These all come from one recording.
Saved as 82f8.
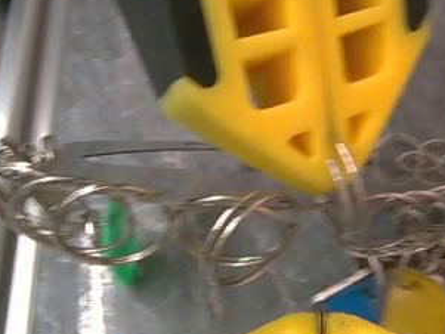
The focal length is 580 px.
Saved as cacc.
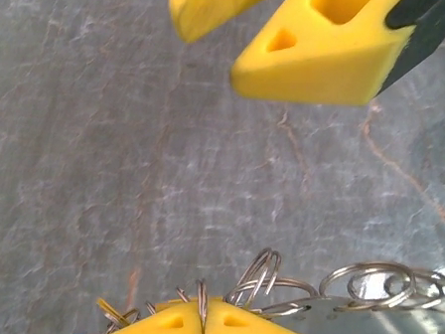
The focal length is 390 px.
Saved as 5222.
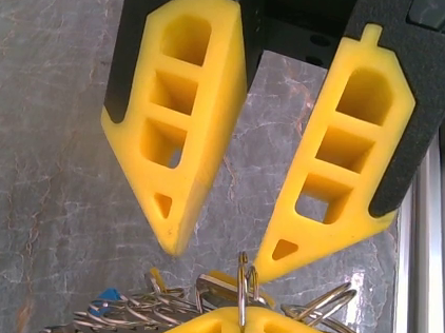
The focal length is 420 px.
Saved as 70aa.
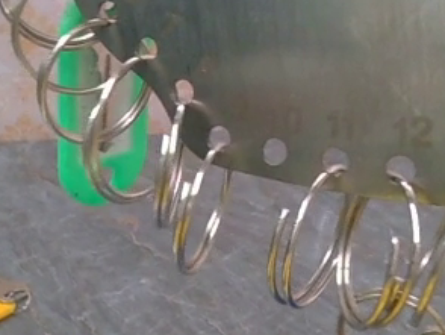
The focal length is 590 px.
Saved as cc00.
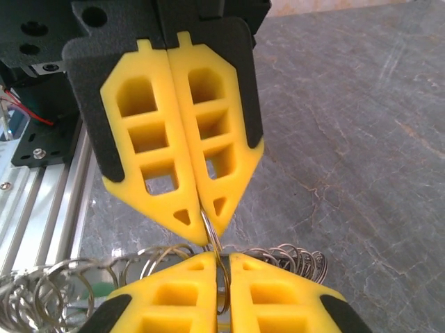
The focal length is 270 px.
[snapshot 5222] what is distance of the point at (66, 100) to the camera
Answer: 287 millimeters
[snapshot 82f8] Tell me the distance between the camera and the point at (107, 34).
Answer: 308 millimeters
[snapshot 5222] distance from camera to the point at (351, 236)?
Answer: 93 millimeters
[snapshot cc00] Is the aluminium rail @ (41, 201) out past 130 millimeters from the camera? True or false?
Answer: true
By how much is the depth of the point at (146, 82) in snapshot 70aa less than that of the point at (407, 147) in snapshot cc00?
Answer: 222 millimeters
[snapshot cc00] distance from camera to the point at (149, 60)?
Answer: 75 millimeters
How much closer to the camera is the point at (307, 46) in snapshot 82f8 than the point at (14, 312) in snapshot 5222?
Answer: 108 millimeters
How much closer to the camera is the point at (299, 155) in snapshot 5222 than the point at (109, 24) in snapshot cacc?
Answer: 253 millimeters
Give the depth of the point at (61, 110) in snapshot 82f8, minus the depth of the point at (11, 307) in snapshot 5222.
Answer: 77 millimeters
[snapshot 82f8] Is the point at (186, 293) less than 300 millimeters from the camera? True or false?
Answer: true
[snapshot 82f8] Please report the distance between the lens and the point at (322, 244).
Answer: 230 millimeters
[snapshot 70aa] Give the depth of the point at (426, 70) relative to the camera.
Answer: 80 millimeters
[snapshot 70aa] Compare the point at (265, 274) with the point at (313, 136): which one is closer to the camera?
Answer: the point at (313, 136)
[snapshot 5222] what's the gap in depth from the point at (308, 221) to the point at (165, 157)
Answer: 23 millimeters
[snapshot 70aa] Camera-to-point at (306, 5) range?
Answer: 86 millimeters
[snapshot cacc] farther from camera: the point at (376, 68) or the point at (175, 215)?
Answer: the point at (175, 215)
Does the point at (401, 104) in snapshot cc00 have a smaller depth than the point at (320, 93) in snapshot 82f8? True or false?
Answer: false
